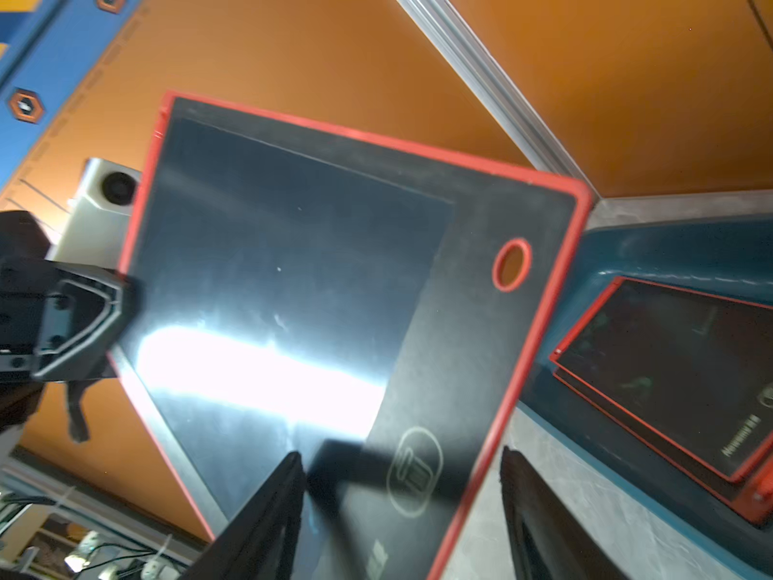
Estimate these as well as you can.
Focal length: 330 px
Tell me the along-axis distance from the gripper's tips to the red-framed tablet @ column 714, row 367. Approximately 17.4 cm.
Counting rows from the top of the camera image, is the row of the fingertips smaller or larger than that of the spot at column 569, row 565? Smaller.
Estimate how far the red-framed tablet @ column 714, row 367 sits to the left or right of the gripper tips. 28.3 cm to the right.
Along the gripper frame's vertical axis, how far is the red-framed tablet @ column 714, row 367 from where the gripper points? 10.9 cm down.
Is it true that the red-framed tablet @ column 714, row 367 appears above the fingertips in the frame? Yes.
